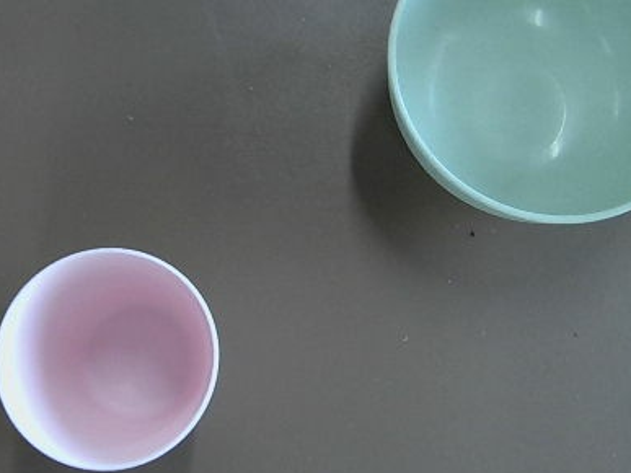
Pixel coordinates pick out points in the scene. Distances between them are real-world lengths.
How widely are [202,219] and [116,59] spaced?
0.088 m

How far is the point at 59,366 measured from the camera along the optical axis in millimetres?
309

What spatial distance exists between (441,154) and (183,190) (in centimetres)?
11.9

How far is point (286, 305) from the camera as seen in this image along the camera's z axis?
34.6cm

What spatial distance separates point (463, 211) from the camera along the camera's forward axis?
36.1 cm

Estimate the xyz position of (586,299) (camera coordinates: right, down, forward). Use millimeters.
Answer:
(125, 29, 359)

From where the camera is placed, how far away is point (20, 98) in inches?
13.79

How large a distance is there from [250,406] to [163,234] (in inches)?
3.50

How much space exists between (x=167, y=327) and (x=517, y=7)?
218mm

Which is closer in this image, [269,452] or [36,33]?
[269,452]

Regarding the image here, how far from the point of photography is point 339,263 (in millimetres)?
352

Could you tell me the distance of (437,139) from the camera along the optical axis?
349mm

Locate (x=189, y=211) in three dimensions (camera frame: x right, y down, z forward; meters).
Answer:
(-0.059, -0.012, 0.349)

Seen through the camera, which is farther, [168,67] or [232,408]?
[168,67]

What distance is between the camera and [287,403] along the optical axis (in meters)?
0.339

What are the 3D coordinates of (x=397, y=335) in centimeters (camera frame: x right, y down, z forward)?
(3.7, 4.5, 34.8)

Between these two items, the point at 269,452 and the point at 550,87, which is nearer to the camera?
the point at 269,452

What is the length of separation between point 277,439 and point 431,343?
82 millimetres

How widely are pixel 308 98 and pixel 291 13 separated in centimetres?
4.3

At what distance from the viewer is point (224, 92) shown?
36.0 cm

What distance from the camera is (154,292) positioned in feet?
1.031
